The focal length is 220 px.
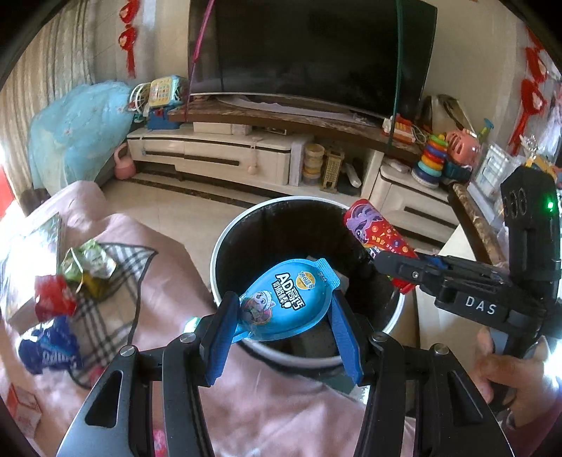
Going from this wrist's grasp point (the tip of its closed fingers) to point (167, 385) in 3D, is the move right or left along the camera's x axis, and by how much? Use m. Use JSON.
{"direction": "left", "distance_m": 0.036}

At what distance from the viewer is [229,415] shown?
124 mm

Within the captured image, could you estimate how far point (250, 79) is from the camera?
0.863 meters

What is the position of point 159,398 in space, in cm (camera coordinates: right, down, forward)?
(-10.5, 13.1, 12.3)

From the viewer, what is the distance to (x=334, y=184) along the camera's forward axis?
99.4 cm

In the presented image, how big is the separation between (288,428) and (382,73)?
1111 mm

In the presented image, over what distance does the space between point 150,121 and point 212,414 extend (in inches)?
57.99

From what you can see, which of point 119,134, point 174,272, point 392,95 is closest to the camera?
point 174,272

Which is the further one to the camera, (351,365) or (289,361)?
(289,361)

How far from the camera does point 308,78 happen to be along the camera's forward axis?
2.603 ft

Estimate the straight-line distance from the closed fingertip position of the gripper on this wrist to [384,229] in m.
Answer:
0.099

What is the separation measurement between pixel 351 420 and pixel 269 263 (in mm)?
228

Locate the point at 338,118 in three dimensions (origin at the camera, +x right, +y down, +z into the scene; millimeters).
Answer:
(237, -543, 827)

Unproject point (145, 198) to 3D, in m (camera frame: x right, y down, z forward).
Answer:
(-0.811, -0.253, 1.060)

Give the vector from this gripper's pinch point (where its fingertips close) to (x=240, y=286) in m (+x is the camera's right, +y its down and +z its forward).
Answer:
(-0.050, 0.016, 0.109)

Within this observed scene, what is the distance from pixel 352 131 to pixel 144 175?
1.311m

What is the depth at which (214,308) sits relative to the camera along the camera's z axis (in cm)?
19.8

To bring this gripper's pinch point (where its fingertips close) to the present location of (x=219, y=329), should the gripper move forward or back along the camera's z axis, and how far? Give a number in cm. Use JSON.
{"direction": "back", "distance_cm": 4.8}

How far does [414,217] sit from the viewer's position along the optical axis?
0.873 m

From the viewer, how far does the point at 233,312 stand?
0.103 meters

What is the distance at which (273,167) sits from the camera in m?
0.933

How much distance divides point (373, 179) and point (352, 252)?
0.769m

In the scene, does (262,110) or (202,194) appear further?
(202,194)

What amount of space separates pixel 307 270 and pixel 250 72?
1134mm

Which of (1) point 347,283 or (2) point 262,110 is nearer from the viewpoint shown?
(1) point 347,283

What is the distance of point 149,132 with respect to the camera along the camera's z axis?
102.1 centimetres

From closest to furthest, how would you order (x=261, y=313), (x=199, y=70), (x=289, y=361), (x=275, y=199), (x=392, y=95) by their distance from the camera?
(x=261, y=313)
(x=289, y=361)
(x=275, y=199)
(x=392, y=95)
(x=199, y=70)
